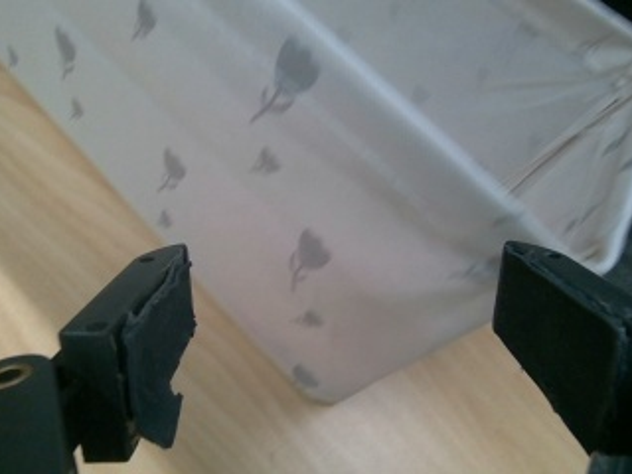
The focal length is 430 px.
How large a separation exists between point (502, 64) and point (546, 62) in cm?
3.3

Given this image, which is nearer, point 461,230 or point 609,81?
point 461,230

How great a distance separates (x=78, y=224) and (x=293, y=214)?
0.171 m

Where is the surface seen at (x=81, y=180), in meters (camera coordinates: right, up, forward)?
(-0.165, 0.040, 0.298)

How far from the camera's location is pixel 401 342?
0.663 ft

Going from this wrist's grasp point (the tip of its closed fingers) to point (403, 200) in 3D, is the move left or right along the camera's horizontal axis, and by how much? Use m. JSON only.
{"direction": "right", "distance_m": 0.024}

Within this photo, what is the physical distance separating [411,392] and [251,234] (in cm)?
17.2

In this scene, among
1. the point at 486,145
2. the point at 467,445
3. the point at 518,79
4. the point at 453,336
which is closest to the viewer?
the point at 453,336

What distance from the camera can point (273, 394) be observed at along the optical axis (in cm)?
27.0

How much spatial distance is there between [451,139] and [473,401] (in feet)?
0.791

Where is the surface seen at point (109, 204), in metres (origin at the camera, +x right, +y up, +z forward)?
(-0.144, 0.023, 0.296)

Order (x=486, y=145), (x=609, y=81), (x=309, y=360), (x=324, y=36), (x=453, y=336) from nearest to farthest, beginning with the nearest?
(x=324, y=36) < (x=453, y=336) < (x=309, y=360) < (x=609, y=81) < (x=486, y=145)

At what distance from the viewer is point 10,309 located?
0.786ft

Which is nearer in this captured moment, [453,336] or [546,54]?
[453,336]

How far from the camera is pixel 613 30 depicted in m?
0.311

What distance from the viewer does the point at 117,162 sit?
0.901 feet

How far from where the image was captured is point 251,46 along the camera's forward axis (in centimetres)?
15.8

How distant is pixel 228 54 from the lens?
16.6cm

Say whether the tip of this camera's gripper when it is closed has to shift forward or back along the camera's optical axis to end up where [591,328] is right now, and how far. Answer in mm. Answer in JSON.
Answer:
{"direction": "back", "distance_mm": 42}

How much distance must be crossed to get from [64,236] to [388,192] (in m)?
0.222

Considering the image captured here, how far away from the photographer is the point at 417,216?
155 mm

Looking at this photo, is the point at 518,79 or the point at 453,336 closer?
the point at 453,336

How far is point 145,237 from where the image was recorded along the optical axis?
0.293 metres

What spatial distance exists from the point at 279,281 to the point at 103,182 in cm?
16.5

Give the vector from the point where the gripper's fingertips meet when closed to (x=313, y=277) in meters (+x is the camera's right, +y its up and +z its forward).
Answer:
(-0.009, -0.013, 0.097)

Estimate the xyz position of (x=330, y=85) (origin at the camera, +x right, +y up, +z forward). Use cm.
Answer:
(0.5, 5.2, 14.7)

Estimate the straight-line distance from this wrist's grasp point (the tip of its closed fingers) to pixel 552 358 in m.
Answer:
0.052
